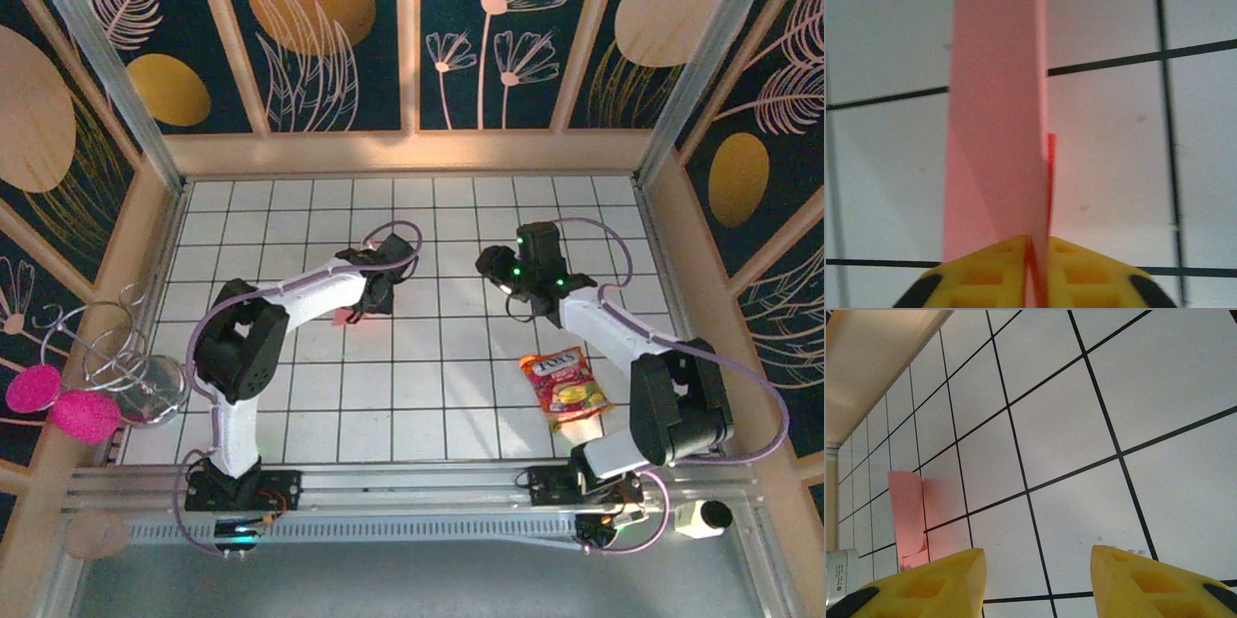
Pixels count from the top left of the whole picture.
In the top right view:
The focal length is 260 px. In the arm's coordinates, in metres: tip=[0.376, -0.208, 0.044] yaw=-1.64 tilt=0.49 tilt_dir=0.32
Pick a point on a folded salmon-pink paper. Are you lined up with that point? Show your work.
Folded salmon-pink paper: at (996, 128)
Going straight down, the gripper lands at: (1048, 222)
Offset right in the picture ≈ -0.027 m
Offset up in the picture ≈ 0.048 m
Picture right, in the arm's axes = (cos(yaw), sin(yaw)) = (cos(-1.64), sin(-1.64)) = (-0.069, -0.998)
Picture up, in the arm's axes = (-sin(yaw), cos(yaw)) = (0.998, -0.069)
Move = offset right × picture right + offset up × picture up = -0.027 × (-0.069, -0.998) + 0.048 × (0.998, -0.069) = (0.050, 0.024) m
Goal = tip + move = (0.376, -0.208) + (0.050, 0.024) = (0.426, -0.184) m
Distance to move = √(0.050² + 0.024²) = 0.055 m
Lined up (within 0.02 m)? 0.055 ≥ 0.02, so no
